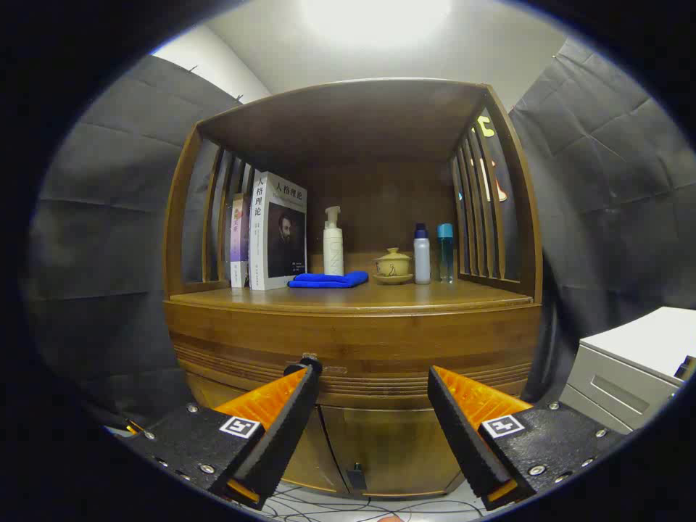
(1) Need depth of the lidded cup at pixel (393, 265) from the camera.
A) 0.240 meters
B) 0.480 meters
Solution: B
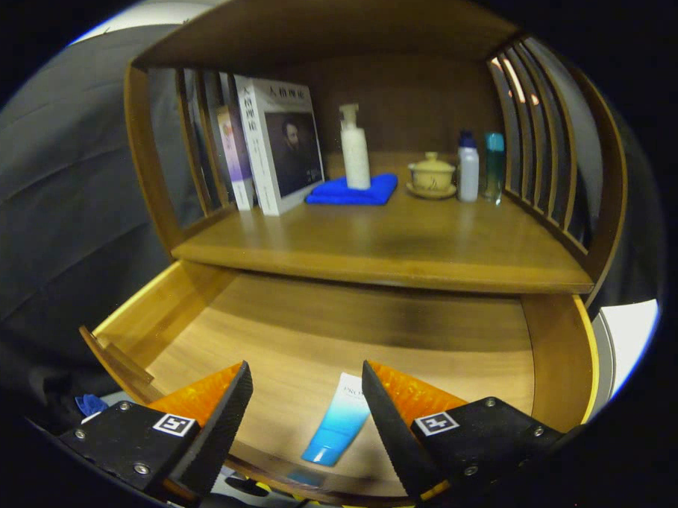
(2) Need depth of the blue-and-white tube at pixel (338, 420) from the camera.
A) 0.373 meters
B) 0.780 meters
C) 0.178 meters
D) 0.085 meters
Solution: C
